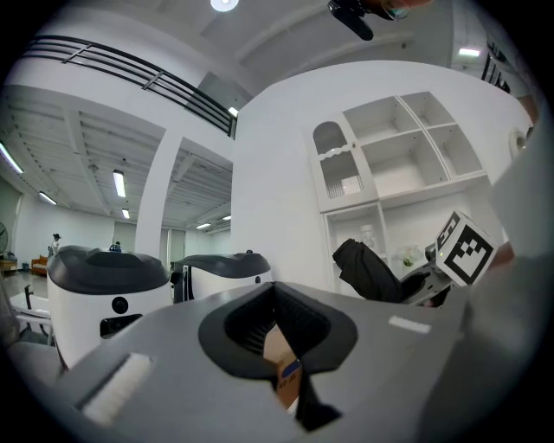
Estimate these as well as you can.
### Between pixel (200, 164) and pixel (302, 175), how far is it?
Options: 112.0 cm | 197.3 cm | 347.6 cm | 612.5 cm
197.3 cm

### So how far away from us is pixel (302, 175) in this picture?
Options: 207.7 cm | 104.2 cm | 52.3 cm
104.2 cm

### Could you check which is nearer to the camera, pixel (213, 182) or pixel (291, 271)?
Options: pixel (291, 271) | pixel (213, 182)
pixel (291, 271)

